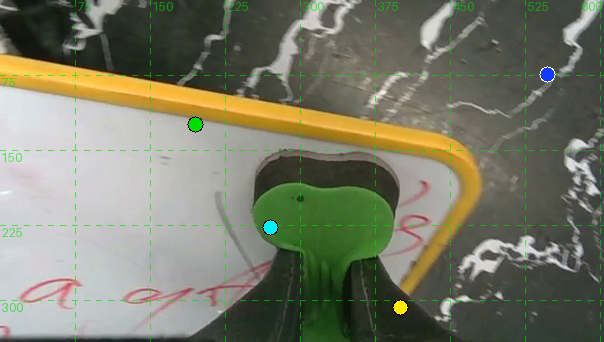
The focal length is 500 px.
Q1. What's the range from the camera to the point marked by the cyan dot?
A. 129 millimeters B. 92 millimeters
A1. A

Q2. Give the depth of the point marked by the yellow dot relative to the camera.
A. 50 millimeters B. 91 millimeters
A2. B

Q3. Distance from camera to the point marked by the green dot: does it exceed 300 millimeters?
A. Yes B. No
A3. B

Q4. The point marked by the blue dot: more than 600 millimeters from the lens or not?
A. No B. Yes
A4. A

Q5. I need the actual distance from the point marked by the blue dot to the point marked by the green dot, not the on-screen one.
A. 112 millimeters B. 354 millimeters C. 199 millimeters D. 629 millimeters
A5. C

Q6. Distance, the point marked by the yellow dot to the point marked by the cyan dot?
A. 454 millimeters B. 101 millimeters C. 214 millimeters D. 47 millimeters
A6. D

